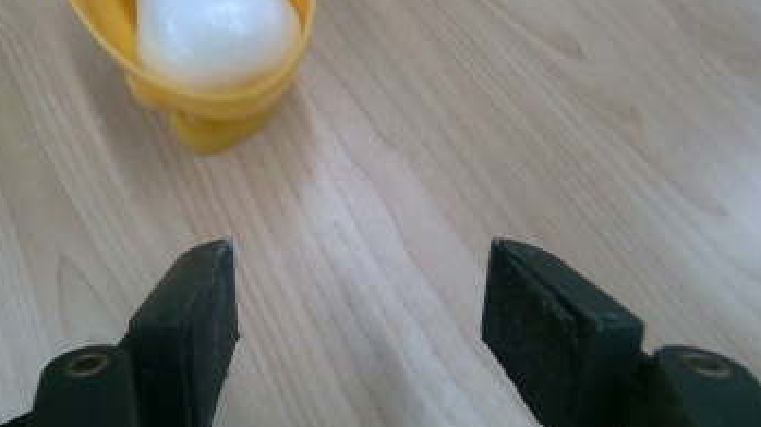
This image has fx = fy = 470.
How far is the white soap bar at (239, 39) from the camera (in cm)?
13.9
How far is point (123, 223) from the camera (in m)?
0.173
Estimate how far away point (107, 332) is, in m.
0.161
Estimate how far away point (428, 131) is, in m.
0.186
